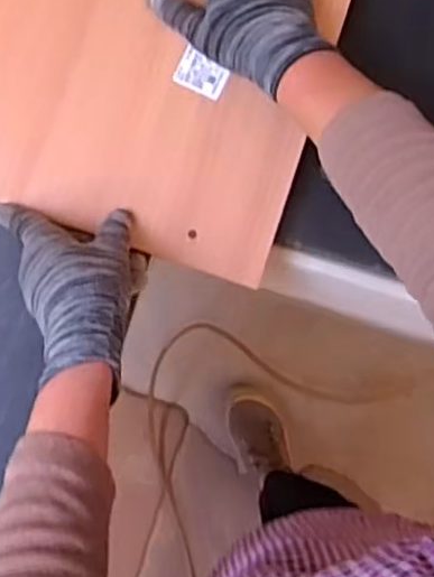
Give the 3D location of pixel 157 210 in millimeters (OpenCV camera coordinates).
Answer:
(-48, -64, 589)

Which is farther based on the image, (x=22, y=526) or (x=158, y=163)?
(x=158, y=163)

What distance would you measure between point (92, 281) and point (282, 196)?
179 mm

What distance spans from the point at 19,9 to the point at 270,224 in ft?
0.898

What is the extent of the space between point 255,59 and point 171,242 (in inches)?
6.27

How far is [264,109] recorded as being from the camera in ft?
1.922

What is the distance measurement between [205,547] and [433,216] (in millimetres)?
1187

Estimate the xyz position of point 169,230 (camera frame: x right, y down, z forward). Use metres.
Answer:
(-0.038, -0.048, 0.589)

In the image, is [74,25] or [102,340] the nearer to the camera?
[102,340]

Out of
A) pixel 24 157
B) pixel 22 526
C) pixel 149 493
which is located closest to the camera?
pixel 22 526

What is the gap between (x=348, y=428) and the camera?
159.6 cm

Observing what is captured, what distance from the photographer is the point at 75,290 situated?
0.497m

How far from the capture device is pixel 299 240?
2.098ft

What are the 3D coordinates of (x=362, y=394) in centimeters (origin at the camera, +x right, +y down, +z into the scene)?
(30.1, 21.3, 156.1)

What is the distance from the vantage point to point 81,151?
58.3 centimetres

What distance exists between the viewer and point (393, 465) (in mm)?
1552

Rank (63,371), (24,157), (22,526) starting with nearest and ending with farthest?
(22,526), (63,371), (24,157)

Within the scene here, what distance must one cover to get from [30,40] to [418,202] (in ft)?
1.126

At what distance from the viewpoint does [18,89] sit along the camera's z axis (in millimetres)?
583

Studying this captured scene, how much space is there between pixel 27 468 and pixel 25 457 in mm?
10

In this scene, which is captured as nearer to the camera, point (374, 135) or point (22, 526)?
point (22, 526)

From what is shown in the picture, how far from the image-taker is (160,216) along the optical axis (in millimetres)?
589

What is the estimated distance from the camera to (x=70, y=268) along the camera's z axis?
0.500m
